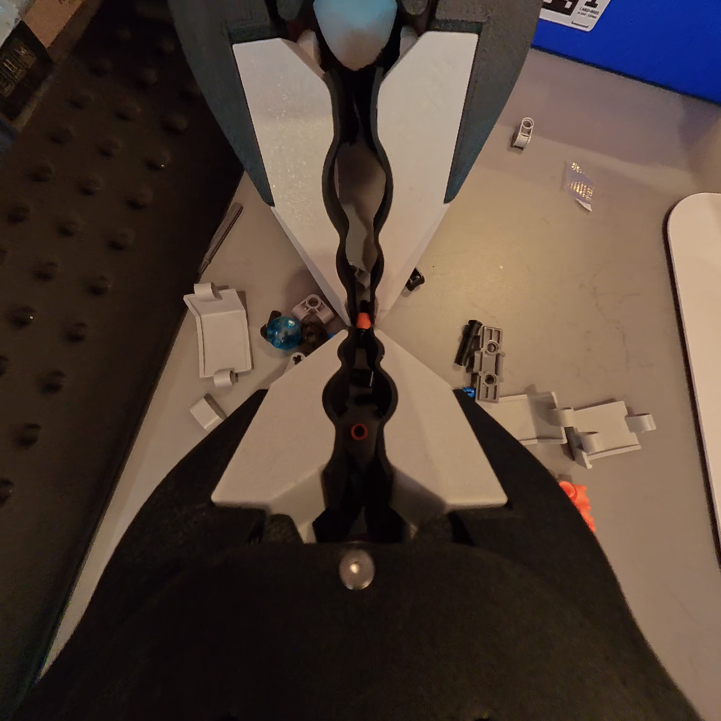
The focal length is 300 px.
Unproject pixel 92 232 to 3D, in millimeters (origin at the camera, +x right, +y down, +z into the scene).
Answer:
(-120, -57, 135)

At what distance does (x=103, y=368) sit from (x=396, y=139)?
0.468ft

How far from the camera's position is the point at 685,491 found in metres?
0.150

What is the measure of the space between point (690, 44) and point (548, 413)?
0.232m

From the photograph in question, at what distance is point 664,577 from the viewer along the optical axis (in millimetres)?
142

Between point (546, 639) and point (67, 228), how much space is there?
20.7cm

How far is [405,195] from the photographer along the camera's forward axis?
0.103m

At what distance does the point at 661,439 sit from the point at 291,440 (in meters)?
0.188

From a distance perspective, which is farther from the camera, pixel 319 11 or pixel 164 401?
pixel 164 401

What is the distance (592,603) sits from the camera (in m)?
0.049

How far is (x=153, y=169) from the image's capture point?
14.4 cm

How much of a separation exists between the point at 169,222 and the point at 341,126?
0.097 m

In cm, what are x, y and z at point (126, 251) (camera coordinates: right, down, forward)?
(-10.4, -4.9, 13.5)

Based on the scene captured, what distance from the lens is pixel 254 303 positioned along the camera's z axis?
15.6cm

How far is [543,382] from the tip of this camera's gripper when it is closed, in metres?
0.098

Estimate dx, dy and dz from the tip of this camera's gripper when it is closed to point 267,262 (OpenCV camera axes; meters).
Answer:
(-0.050, -0.037, 0.008)

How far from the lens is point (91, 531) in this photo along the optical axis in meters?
0.127

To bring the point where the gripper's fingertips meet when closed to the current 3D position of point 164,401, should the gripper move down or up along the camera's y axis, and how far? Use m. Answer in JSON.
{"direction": "down", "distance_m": 0.034}

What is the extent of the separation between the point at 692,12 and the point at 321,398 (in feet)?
0.927

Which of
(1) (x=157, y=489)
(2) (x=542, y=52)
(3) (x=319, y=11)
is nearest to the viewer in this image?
(1) (x=157, y=489)

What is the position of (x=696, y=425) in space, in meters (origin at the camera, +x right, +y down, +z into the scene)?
(0.174, 0.034, 0.157)

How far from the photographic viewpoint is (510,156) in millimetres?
182

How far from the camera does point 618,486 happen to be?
14.9cm

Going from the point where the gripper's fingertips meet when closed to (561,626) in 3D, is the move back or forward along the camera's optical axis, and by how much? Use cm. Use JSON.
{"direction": "back", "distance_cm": 10.9}

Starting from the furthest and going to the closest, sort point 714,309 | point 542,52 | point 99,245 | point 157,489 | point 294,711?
point 542,52 > point 714,309 > point 99,245 > point 157,489 > point 294,711

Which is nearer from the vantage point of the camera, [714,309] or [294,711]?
[294,711]

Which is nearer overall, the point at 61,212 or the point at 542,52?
the point at 61,212
